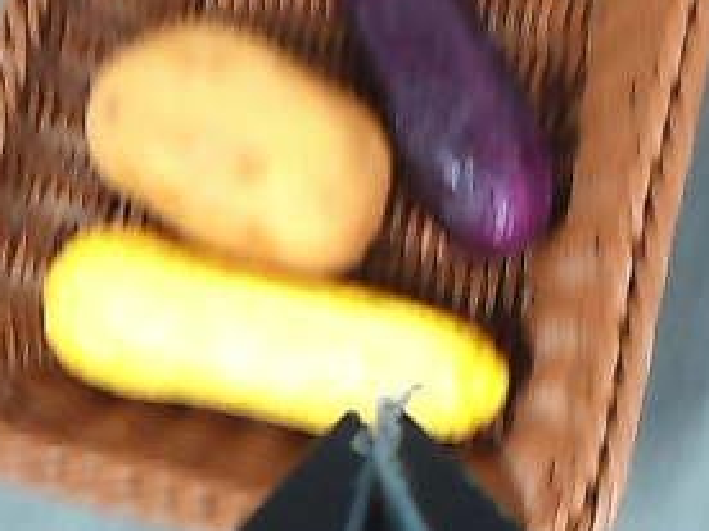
The potato at x=263, y=162 lies at roughly 29.8 cm from the camera.
The potato at x=263, y=162 is approximately 5.6 cm in width.
Measured along its longest side, the potato at x=263, y=162 is about 8.7 cm.
